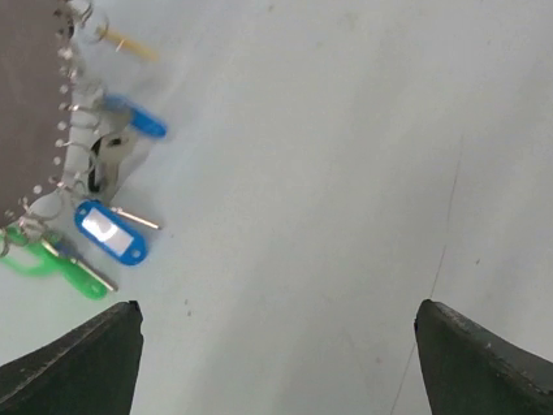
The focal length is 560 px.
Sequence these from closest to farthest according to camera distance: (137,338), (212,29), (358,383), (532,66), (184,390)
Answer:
(137,338) < (358,383) < (184,390) < (532,66) < (212,29)

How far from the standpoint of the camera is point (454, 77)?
1.143 feet

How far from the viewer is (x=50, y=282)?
34.5 cm

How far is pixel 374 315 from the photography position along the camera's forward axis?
28.2 cm

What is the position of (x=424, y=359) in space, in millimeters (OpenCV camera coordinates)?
(38, 39, 139)

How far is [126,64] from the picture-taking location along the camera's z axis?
1.428 feet

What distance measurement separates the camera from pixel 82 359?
0.103 meters

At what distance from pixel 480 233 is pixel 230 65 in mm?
212

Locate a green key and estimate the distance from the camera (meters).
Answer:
(40, 250), 0.336 meters

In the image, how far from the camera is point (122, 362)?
0.129 metres

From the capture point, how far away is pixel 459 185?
309 mm

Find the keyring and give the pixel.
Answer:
(4,81)

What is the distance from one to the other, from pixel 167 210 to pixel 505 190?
0.651 ft

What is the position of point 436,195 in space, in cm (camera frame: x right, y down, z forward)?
(8.8, -0.6, 30.9)

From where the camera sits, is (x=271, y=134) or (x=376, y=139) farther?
(x=271, y=134)

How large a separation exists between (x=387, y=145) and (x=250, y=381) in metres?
0.158

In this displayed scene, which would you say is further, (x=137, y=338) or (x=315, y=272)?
(x=315, y=272)

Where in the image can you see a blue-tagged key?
[111,230]

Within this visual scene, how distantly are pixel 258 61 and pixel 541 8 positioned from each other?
0.186 metres

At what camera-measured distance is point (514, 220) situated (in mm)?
290
